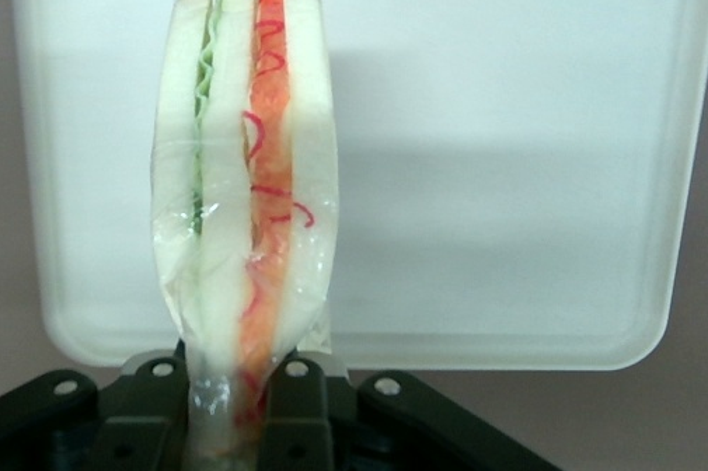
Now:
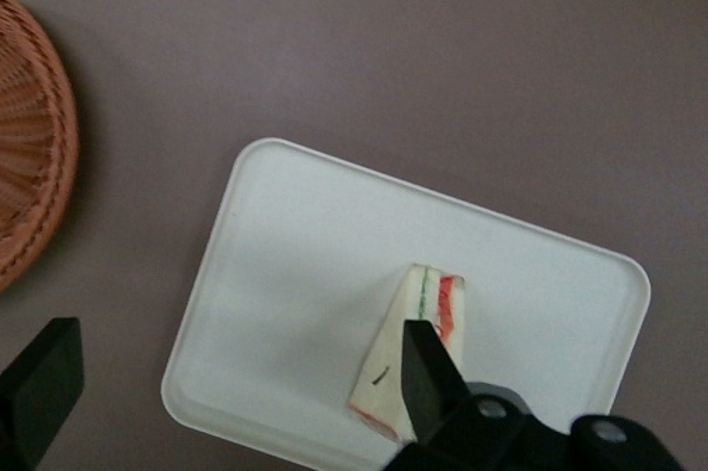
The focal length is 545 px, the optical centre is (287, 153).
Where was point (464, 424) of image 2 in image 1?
on the gripper
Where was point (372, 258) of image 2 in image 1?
hidden
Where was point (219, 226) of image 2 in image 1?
[39, 84]
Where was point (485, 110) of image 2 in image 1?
out of view
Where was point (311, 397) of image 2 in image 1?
hidden
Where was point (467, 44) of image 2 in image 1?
out of view
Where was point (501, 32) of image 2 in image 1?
out of view
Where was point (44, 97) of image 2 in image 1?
out of view
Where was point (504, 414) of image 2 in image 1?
on the gripper
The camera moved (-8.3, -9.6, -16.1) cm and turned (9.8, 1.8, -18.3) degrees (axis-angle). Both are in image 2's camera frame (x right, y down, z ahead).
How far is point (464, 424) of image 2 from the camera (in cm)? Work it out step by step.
Same point in image 1: it moves with the camera, so can't triangulate
Estimated depth ≈ 10.0 cm
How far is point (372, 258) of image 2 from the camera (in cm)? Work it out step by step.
Same point in image 1: hidden, so can't triangulate
Estimated depth ≈ 47.6 cm
